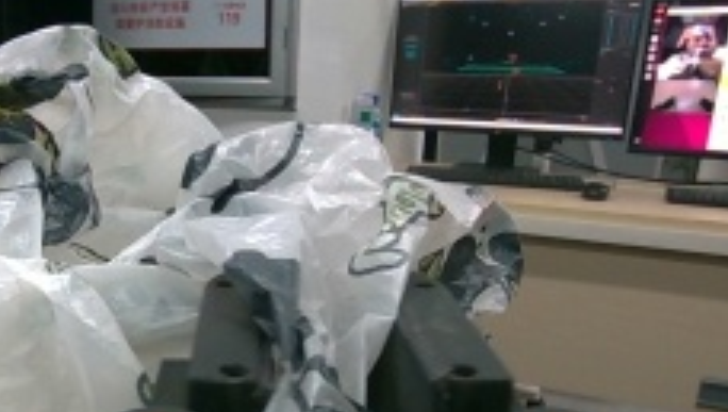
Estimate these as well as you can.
> Which is at less depth: the surface at (x=174, y=65) or the surface at (x=483, y=384)?
surface at (x=483, y=384)
> Which is at less depth: the surface at (x=394, y=94) or the surface at (x=582, y=365)?
surface at (x=582, y=365)
> How far from the camera would you say the surface at (x=633, y=62) is, in cm?
179
> Looking at this photo, what's the depth of the surface at (x=713, y=132), in cm?
174
> Guess how far the surface at (x=477, y=4) is from the lens. Report lengths in cm.
189
> Any idea how far the surface at (x=582, y=365) is from the surface at (x=394, y=94), in cm?
88
